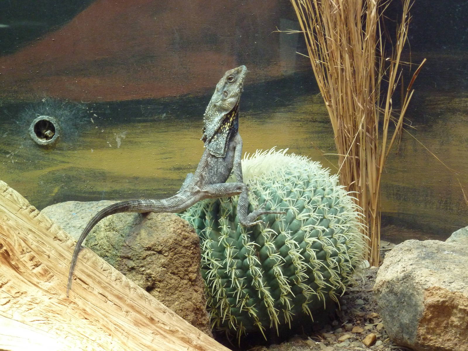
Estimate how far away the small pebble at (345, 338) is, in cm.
223.9
